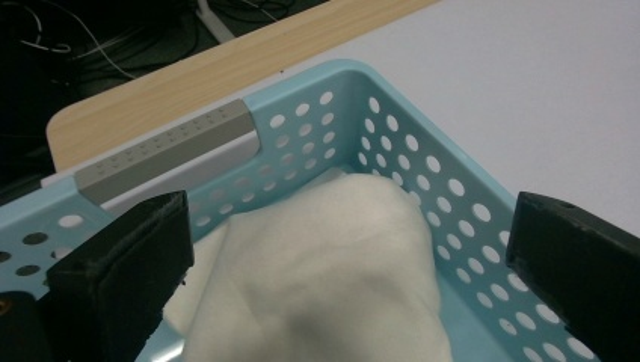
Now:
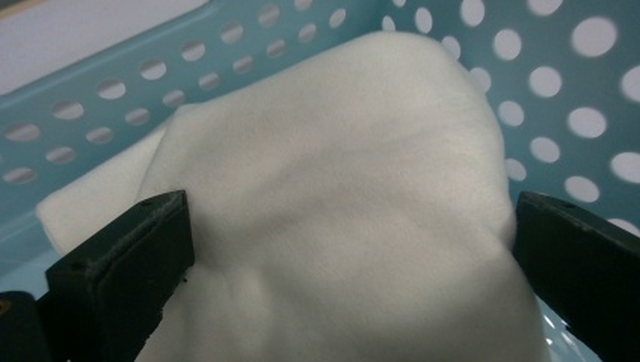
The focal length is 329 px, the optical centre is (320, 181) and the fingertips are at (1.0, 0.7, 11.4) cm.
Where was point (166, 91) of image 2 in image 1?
[222, 205]
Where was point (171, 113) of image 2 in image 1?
[225, 218]
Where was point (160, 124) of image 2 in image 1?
[216, 225]
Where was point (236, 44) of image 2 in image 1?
[265, 175]
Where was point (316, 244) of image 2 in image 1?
[318, 302]
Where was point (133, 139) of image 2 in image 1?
[199, 236]
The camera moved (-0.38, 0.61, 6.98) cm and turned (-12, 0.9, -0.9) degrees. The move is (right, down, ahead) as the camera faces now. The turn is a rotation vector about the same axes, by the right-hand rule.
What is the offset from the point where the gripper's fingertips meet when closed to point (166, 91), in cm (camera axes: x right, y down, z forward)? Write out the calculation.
Match in image 1: (222, 205)
Lens distortion: small
Corrected for the turn = (222, 205) rotated by (12, -0.9, 0.9) degrees = (216, 134)
Shift in x = 216 − 166 = 50 px
Pixels from centre = 216 − 320 = -104 px
Depth = (focal length × move right − pixels from centre × move ahead) / shift = (329 × (-0.38) − (-104) × 6.98) / 50 = (-125.02 − (-725.92)) / 50 = 600.9 / 50 = 12.0 cm
Right of the camera = (x − centre x) × depth / focal length = (166 − 320) × 12.0 / 329 = -5.6 cm
Down from the camera = (y − centre y) × depth / focal length = (91 − 181) × 12.0 / 329 = -3.3 cm
From the fingertips = (right, down, depth) − fingertips = (-5.6, -3.3, 12.0) − (1.0, 0.7, 11.4) = (-6.6, -4.0, 0.6) cm
Would closing now pinch that exact spot? no
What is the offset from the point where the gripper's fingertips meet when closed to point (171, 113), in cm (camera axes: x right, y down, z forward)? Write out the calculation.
Match in image 1: (225, 218)
Lens distortion: small
Corrected for the turn = (225, 218) rotated by (12, -0.9, 0.9) degrees = (219, 147)
Shift in x = 219 − 171 = 48 px
Pixels from centre = 219 − 320 = -101 px
Depth = (focal length × move right − pixels from centre × move ahead) / shift = (329 × (-0.38) − (-101) × 6.98) / 48 = (-125.02 − (-704.98)) / 48 = 579.96 / 48 = 12.1 cm
Right of the camera = (x − centre x) × depth / focal length = (171 − 320) × 12.1 / 329 = -5.5 cm
Down from the camera = (y − centre y) × depth / focal length = (113 − 181) × 12.1 / 329 = -2.5 cm
From the fingertips = (right, down, depth) − fingertips = (-5.5, -2.5, 12.1) − (1.0, 0.7, 11.4) = (-6.5, -3.2, 0.7) cm
Would closing now pinch that exact spot? no
